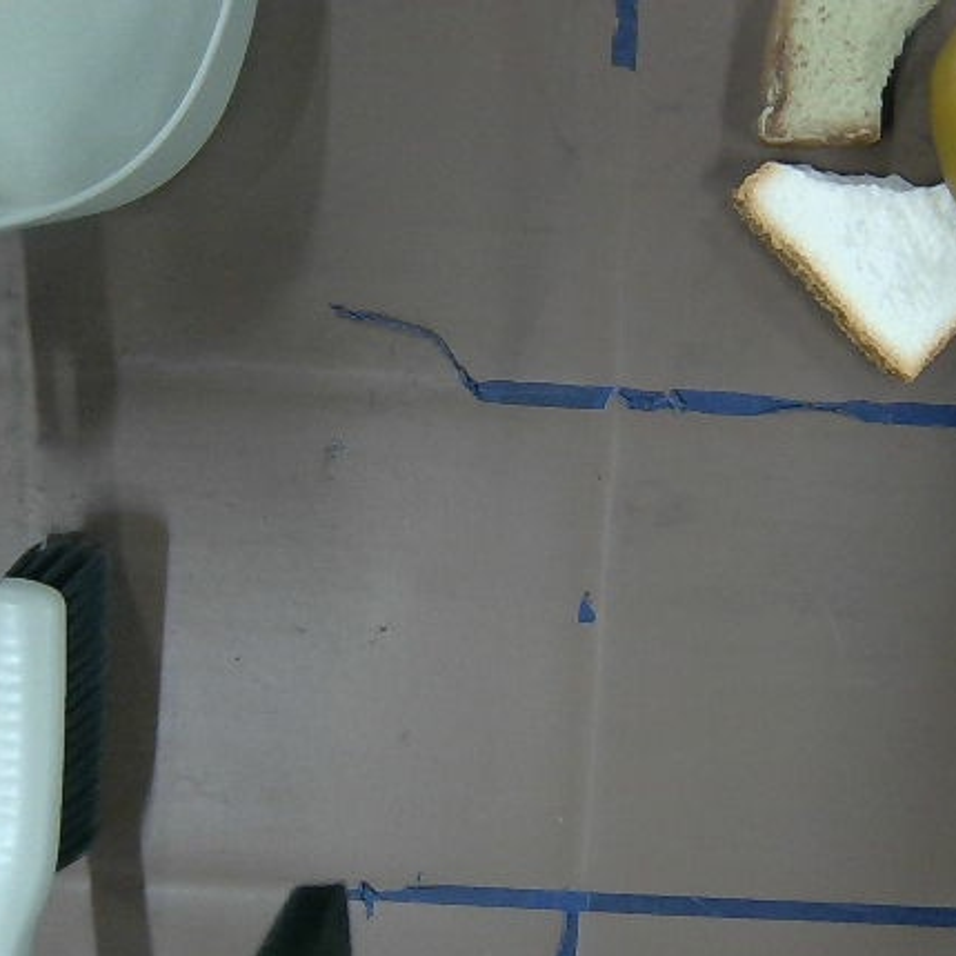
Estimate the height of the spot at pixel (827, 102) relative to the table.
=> 1.7 cm.
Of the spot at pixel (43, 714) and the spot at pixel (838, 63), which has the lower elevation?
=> The spot at pixel (838, 63).
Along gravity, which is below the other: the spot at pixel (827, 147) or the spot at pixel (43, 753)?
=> The spot at pixel (827, 147).
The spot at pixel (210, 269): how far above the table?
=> 0.0 cm.
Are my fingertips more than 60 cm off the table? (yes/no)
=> No.
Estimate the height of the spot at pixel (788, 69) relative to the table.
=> 1.6 cm.
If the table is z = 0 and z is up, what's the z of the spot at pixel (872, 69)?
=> 1.7 cm.
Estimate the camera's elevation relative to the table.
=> 45.5 cm.
